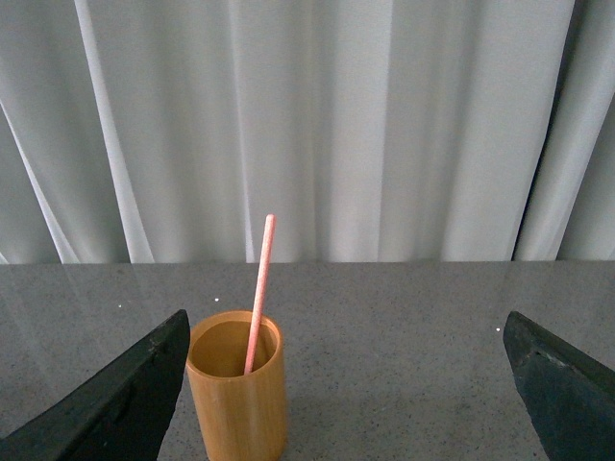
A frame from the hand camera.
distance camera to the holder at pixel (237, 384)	285 mm
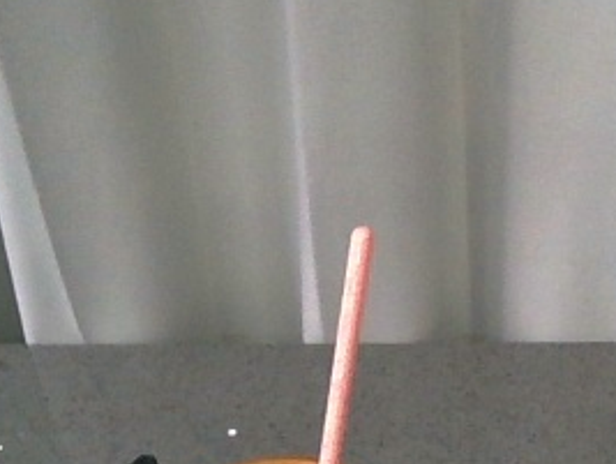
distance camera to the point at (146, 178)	635 mm
